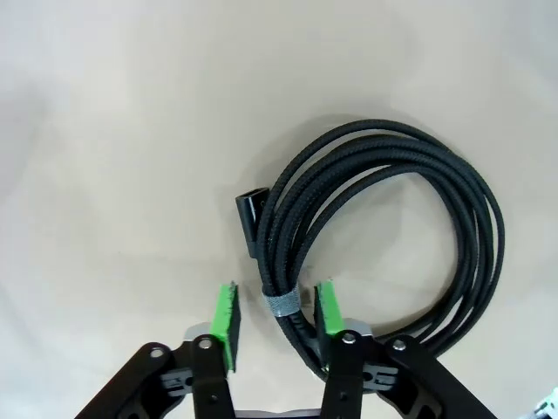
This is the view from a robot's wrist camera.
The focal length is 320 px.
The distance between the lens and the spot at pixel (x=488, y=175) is 15 centimetres.
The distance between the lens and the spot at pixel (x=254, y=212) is 14 centimetres.
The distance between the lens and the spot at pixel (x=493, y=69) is 13 centimetres.
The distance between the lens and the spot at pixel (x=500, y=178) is 15 centimetres.
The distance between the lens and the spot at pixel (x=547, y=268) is 17 centimetres.
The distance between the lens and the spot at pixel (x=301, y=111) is 14 centimetres.
